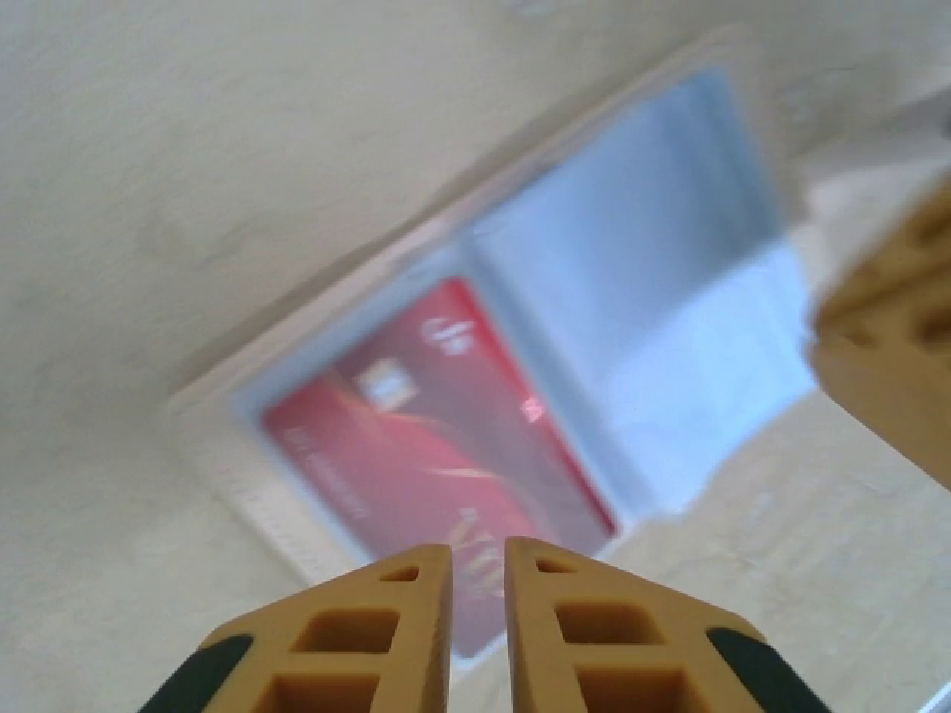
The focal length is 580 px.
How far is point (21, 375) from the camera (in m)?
0.114
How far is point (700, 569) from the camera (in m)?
0.181
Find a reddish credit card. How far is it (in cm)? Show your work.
Position in the image: (424, 438)
Opposite edges: (360, 540), (542, 407)
Apparent size = √((542 - 360)² + (540 - 407)²) = 225 px
Real size ≈ 5.4 cm
Distance = focal length × real size / apparent size = 580 × 5.4 / 225 = 13.9 cm
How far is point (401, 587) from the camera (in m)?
0.075
